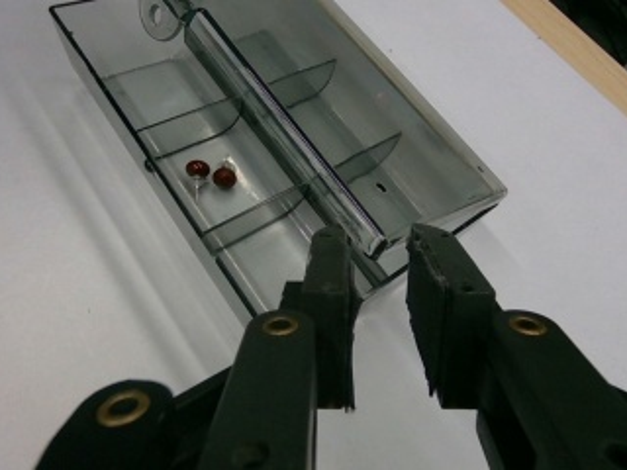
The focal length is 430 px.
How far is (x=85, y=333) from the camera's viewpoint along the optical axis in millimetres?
179

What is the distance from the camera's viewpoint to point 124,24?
217mm

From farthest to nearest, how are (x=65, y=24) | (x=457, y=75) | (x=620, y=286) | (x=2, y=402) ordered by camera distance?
(x=457, y=75), (x=620, y=286), (x=65, y=24), (x=2, y=402)

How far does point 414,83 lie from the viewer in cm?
28.4

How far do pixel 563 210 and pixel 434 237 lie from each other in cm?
20.8

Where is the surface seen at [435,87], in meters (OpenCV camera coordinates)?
(0.084, -0.101, 0.286)

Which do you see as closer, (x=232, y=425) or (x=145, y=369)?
(x=232, y=425)

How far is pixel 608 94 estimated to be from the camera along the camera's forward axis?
0.36 m

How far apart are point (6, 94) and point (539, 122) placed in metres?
0.32

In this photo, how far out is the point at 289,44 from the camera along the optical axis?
0.891 feet

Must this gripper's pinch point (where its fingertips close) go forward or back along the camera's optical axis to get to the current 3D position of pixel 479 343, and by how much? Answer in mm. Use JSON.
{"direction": "back", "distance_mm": 36}

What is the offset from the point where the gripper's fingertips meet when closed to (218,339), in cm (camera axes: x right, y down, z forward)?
(-5.8, 3.9, 7.6)

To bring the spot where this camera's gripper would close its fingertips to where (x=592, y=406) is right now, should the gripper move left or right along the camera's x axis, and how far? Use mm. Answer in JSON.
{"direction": "right", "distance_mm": 18}

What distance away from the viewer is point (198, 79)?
9.79 inches

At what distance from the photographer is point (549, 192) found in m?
0.26

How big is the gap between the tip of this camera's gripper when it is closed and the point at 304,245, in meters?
0.10

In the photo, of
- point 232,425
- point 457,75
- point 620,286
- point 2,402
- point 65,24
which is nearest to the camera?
point 232,425

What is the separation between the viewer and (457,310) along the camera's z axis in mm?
74

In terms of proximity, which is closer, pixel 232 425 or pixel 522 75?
pixel 232 425

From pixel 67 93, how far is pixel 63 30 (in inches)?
1.91

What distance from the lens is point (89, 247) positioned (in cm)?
19.5

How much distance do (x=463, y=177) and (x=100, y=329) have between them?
0.575 feet

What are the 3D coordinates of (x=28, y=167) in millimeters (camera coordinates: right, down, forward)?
(-132, -32, 207)

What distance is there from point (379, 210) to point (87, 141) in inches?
5.98

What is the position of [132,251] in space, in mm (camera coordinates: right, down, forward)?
(-81, 7, 198)

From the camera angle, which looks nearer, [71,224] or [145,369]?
[145,369]

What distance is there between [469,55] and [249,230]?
0.22 meters
